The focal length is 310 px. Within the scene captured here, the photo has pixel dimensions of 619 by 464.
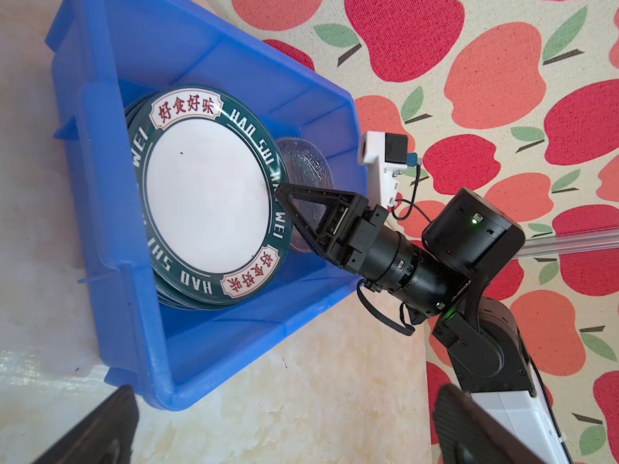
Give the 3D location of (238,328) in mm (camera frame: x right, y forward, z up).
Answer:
(-59, 247, -73)

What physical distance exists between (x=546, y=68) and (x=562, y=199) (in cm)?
36.0

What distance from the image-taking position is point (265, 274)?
1.004 feet

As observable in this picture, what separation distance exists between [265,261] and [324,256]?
6.0 centimetres

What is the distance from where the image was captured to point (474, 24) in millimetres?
429

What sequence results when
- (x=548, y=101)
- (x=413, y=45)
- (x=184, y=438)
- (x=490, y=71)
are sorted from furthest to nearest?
(x=548, y=101) → (x=490, y=71) → (x=413, y=45) → (x=184, y=438)

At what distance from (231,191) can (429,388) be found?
2.703 feet

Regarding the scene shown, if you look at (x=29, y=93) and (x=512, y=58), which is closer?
(x=29, y=93)

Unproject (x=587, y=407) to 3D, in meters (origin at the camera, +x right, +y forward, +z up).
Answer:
(0.586, 0.707, -0.348)

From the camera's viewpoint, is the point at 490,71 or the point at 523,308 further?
the point at 523,308

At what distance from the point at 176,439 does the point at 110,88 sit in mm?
254

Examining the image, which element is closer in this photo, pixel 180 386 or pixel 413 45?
pixel 180 386

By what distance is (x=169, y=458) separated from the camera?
0.245 meters

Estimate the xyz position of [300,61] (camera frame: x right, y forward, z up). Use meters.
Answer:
(-0.016, 0.478, 0.253)

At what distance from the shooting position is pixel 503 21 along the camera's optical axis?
1.396 feet

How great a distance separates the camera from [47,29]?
0.215 meters

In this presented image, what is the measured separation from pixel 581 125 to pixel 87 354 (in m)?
0.762

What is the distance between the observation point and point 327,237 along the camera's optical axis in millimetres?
297

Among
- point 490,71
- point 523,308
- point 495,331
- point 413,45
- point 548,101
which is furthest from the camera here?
point 523,308

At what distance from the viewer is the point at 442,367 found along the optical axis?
34.62 inches

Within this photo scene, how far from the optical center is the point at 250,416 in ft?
1.057

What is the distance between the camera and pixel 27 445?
0.175 metres

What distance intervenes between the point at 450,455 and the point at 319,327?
14.70 inches
